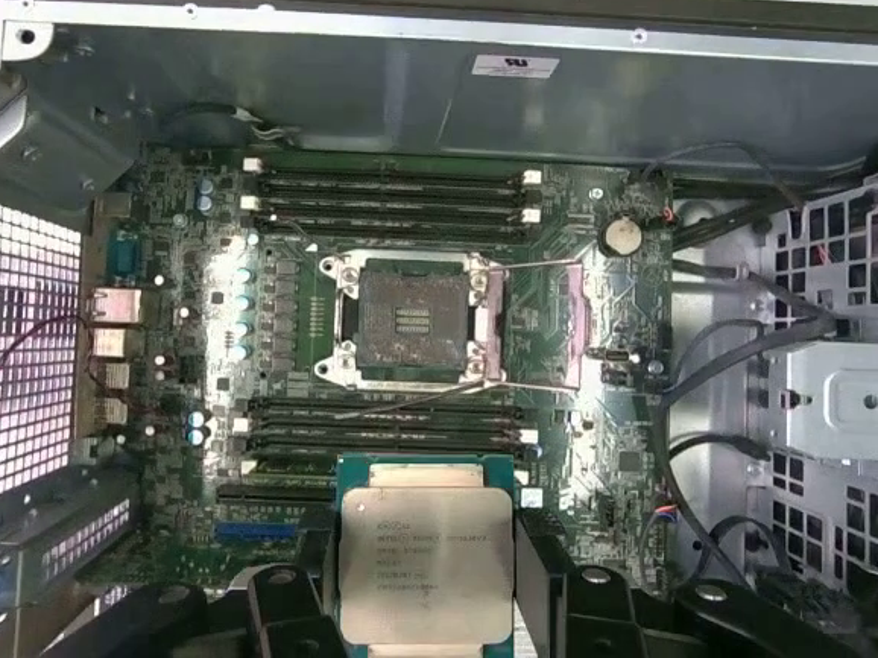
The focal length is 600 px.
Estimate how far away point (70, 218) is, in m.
0.28
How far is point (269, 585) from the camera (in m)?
0.10
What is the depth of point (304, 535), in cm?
12.9
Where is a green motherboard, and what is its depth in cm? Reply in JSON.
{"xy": [336, 300], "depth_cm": 32.5}
